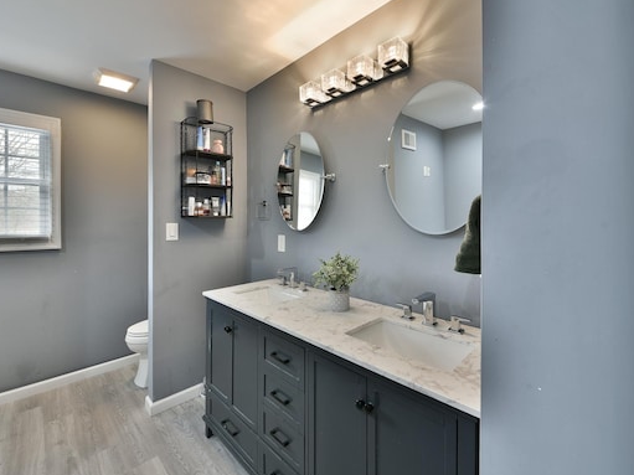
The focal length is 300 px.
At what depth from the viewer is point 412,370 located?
0.95 m

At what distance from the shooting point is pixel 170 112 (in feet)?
6.83

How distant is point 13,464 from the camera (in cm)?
155

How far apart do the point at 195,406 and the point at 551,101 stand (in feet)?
8.44

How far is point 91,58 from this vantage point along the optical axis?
1.96 m

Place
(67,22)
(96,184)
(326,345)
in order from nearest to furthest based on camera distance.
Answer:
(326,345), (67,22), (96,184)

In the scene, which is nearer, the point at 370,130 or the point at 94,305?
the point at 370,130

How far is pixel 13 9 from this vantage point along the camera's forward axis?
1.48 m

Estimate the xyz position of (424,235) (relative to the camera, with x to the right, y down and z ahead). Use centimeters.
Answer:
(52, -1, 148)

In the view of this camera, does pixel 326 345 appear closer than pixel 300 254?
Yes

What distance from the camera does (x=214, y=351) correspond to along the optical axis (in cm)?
179

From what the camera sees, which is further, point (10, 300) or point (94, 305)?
point (94, 305)

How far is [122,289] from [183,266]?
95 cm

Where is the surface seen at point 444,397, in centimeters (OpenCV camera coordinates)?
(34, 43, 82)

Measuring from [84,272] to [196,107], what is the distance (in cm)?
170

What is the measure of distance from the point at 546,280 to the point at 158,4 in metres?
2.07

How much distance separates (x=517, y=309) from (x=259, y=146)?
2262mm

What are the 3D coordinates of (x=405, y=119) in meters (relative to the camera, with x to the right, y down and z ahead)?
(0.44, -0.60, 1.52)

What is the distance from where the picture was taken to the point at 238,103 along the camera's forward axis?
8.21 ft

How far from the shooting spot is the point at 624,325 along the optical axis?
0.41 meters

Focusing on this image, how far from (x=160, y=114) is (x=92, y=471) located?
7.15 feet

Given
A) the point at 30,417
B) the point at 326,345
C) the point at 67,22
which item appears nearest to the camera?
the point at 326,345

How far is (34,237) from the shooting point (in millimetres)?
2173
